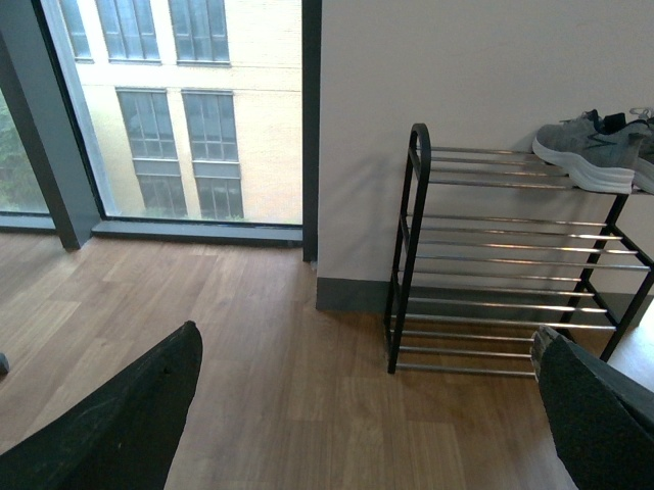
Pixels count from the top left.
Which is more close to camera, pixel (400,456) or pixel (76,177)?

Pixel (400,456).

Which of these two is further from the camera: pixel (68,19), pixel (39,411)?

Pixel (68,19).

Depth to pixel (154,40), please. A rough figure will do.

1.18m.

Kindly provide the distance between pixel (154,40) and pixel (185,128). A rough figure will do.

0.26m.

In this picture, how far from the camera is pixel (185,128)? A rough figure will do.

1.31m.

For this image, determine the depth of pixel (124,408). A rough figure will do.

0.07m.

